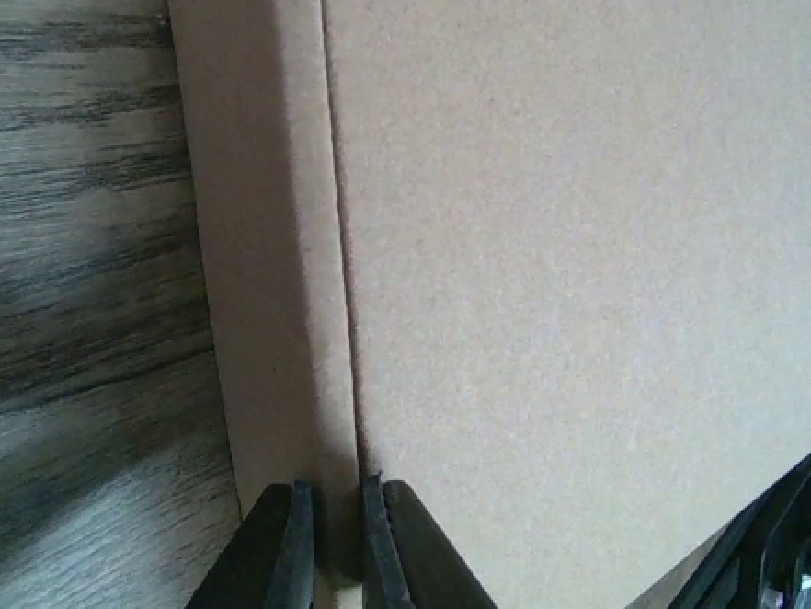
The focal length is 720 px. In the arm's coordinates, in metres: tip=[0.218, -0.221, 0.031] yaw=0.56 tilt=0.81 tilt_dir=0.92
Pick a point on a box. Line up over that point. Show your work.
Box: pixel (552, 146)
Spot straight below the gripper: (337, 524)
Error right in the picture ≈ 0.034 m
Error up in the picture ≈ 0.048 m
Picture right, in the arm's axes = (cos(yaw), sin(yaw)) = (cos(0.56), sin(0.56)) = (0.847, 0.531)
Picture up, in the arm's axes = (-sin(yaw), cos(yaw)) = (-0.531, 0.847)
Move = error right × picture right + error up × picture up = 0.034 × (0.847, 0.531) + 0.048 × (-0.531, 0.847) = (0.003, 0.059) m
Goal = tip + move = (0.218, -0.221) + (0.003, 0.059) = (0.221, -0.162) m
Distance to move = √(0.003² + 0.059²) = 0.059 m
Already lined up (within 0.02 m)? 0.059 ≥ 0.02, so no
